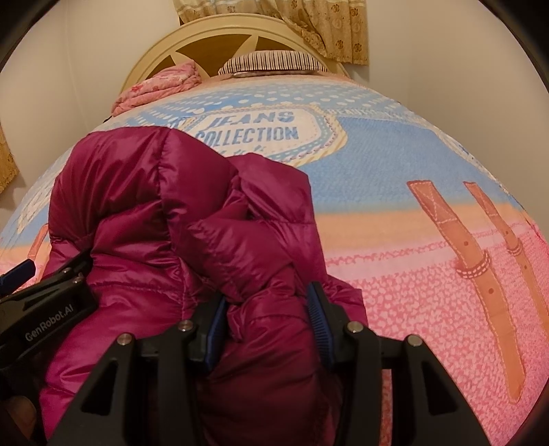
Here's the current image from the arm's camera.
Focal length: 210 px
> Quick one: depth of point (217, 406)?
0.069 m
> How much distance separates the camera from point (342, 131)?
0.284 m
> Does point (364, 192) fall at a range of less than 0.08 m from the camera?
no
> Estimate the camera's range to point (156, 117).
0.496 m
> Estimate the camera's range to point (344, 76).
1.020 m
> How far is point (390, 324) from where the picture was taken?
0.100 m
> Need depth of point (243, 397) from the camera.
0.072 m
